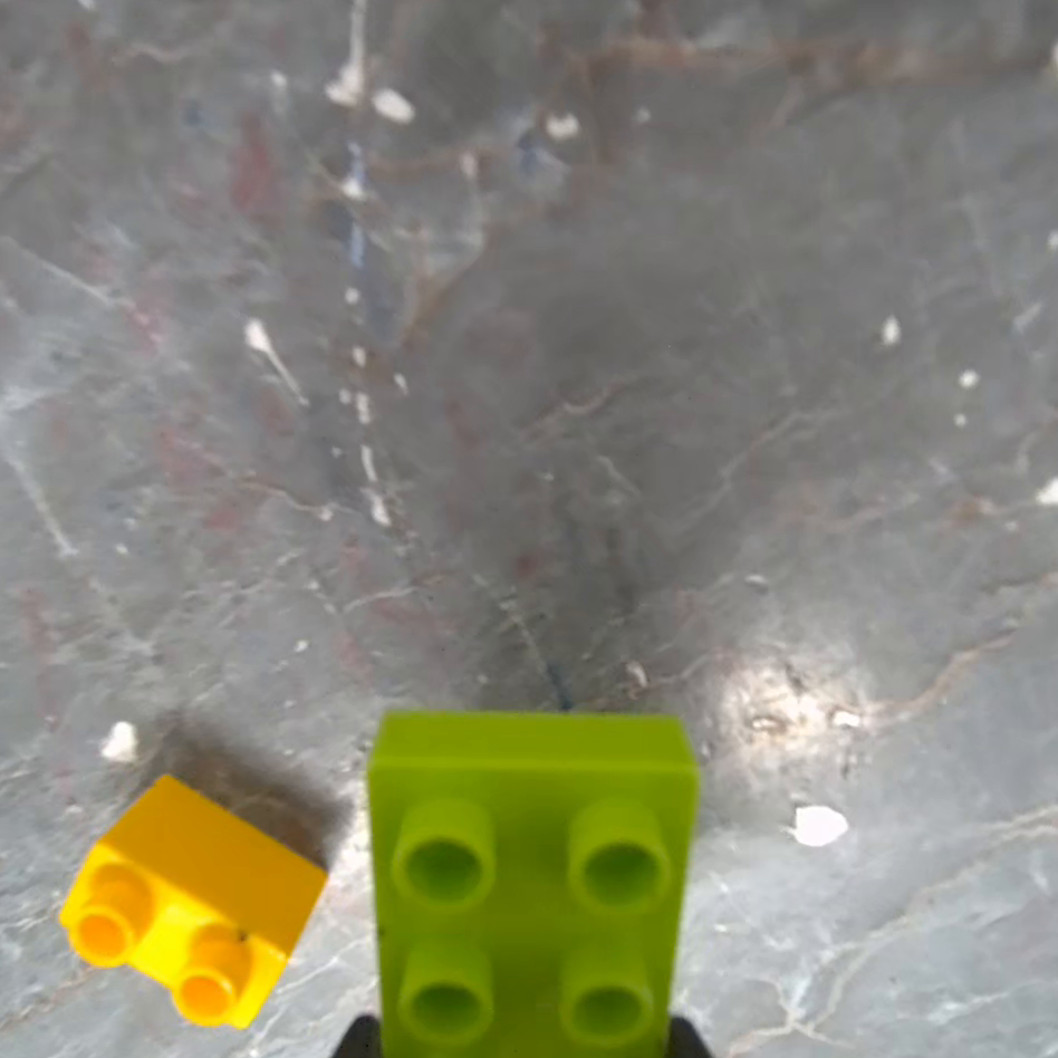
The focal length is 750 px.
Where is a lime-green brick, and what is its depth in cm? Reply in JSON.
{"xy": [530, 811], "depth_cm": 7.3}
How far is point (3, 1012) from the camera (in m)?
0.141
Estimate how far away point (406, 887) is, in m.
0.071
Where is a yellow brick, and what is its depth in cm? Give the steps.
Position in the image: (188, 901)
Edges: (94, 848), (287, 961)
Size in pixels = sqrt((287 - 94)^2 + (961 - 848)^2) = 224 px
Physical size: about 3.1 cm
Depth = focal length * physical size / size in pixels = 750 * 3.1 / 224 = 10.4 cm
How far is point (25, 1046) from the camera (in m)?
0.143
